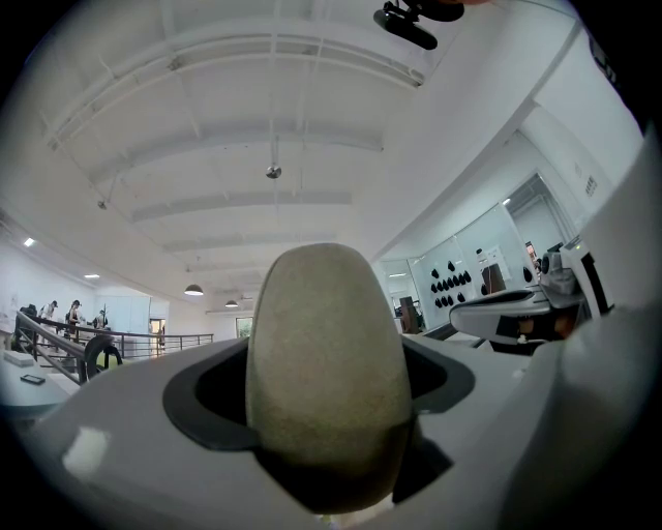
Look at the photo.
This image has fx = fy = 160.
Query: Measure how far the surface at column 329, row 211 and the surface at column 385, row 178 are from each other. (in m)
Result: 1.81 m
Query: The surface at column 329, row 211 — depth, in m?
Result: 3.93 m
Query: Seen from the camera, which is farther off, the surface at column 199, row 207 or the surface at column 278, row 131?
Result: the surface at column 199, row 207
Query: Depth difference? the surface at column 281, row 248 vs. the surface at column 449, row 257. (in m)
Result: 1.75 m
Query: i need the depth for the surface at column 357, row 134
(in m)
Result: 2.10 m
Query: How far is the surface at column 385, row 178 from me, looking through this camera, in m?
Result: 2.39 m
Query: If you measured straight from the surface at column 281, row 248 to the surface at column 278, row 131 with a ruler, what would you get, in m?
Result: 3.51 m
